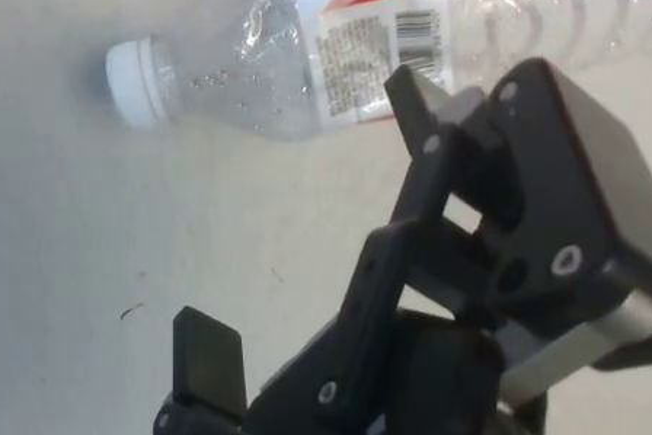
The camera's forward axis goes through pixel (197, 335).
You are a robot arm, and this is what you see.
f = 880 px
Prompt: Hey, could you tell me where the bottle sits relative to the gripper camera? Give me x, y, z in mm, with the axes defined as x right, y up, z forward.
Response: (31, 95, 304)

